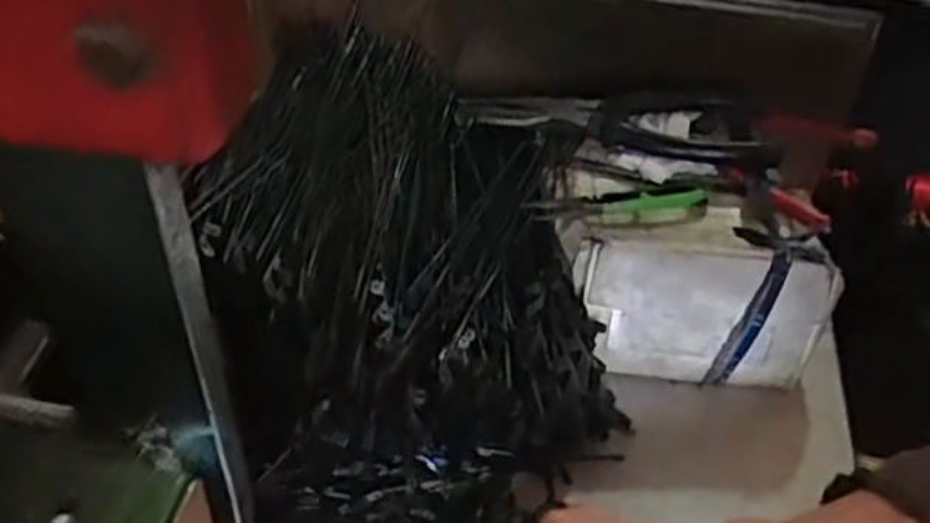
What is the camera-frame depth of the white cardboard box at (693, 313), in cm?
45.4
